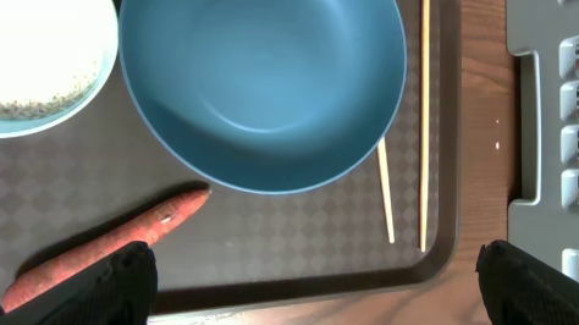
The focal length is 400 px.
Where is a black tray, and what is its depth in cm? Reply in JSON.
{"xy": [23, 194], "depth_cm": 25.1}
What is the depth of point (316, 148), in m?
0.311
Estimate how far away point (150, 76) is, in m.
0.263
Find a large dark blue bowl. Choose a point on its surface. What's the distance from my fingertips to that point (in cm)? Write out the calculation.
Where the fingertips would meet: pixel (311, 263), depth ≈ 9.5 cm
Large dark blue bowl: pixel (265, 56), depth ≈ 31.3 cm
Forward = object depth − fingertip depth = 31.3 − 9.5 = 21.8 cm
Right of the fingertips ≈ -3.8 cm
Down from the fingertips ≈ -8.6 cm
Distance = √(forward² + right² + down²) = √(21.8² + (-3.8)² + (-8.6)²) = 23.7 cm
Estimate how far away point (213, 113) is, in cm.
29.6
